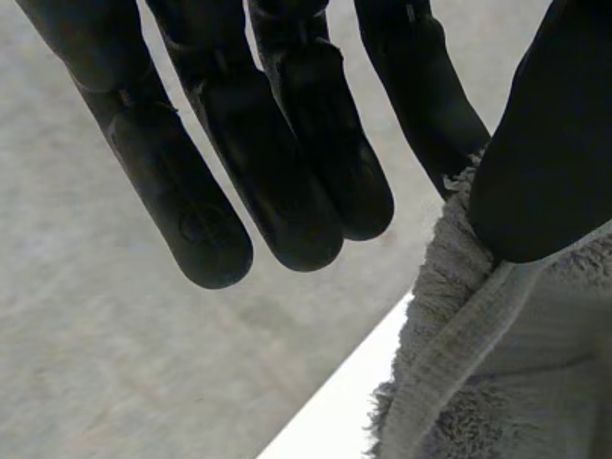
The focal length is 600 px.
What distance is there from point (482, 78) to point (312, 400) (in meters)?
0.50

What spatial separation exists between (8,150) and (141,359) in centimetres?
22.8

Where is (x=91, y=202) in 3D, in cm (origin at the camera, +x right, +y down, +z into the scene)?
(-20.4, -2.5, 60.2)

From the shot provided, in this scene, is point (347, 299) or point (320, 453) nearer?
point (320, 453)

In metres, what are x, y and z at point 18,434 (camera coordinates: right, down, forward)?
(-0.254, 0.183, 0.544)

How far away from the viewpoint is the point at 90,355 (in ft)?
1.89

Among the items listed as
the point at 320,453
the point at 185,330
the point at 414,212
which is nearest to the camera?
the point at 320,453

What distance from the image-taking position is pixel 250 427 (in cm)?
62.2

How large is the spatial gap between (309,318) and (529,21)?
0.57 meters

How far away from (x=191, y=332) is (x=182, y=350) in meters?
0.02

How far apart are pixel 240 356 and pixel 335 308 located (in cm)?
12.4

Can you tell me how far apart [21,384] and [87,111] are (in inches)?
10.40

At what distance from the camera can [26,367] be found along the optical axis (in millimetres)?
555

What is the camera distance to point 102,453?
56.5cm

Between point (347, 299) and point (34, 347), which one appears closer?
point (34, 347)

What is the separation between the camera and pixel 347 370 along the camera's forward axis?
0.65 m

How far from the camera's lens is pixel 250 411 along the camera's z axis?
62.5 centimetres

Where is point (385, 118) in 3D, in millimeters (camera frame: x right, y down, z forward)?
(100, -138, 751)

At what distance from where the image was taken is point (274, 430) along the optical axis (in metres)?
0.63

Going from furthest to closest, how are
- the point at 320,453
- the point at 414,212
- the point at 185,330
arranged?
the point at 414,212 → the point at 185,330 → the point at 320,453

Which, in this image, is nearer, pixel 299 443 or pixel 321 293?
pixel 299 443

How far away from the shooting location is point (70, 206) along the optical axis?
1.948 ft

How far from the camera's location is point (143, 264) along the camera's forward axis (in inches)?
24.00
